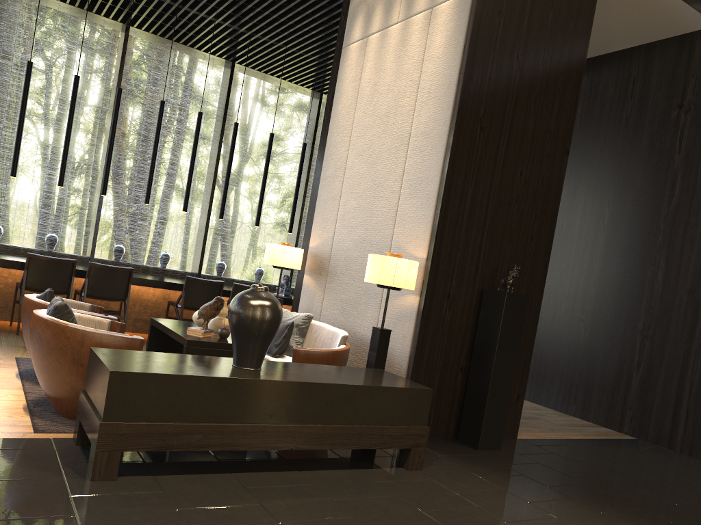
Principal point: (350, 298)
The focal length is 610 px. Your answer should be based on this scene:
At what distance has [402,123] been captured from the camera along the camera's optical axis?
504 centimetres

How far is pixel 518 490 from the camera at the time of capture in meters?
3.73

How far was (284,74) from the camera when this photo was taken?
9095mm

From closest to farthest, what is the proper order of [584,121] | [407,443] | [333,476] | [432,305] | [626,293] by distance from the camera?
[333,476] < [407,443] < [432,305] < [626,293] < [584,121]

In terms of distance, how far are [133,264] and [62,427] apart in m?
5.42

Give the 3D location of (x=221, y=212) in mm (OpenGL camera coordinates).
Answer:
(-1671, 1108, -7850)

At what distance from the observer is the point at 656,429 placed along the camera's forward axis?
598cm

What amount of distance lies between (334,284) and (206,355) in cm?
174

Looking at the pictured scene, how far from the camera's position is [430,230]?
4.56 m

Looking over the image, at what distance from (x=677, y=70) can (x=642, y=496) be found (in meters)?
4.53

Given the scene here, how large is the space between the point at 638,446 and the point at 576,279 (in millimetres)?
2069

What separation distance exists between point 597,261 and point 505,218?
8.24 ft

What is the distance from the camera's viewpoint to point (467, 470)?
13.1 feet

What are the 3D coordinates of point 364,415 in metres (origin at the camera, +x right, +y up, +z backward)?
(0.08, -0.69, -3.56)

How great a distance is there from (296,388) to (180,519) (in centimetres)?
97

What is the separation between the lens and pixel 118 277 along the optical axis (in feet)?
21.4

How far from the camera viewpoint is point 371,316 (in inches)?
200

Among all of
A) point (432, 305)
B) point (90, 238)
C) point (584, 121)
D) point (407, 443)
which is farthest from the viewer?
point (90, 238)

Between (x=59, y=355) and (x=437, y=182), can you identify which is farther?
(x=437, y=182)

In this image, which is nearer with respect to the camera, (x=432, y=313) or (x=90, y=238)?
(x=432, y=313)

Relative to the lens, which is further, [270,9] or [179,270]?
[179,270]

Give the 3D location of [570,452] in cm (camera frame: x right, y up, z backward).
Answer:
(181, -127, -498)

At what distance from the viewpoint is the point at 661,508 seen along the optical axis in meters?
3.86
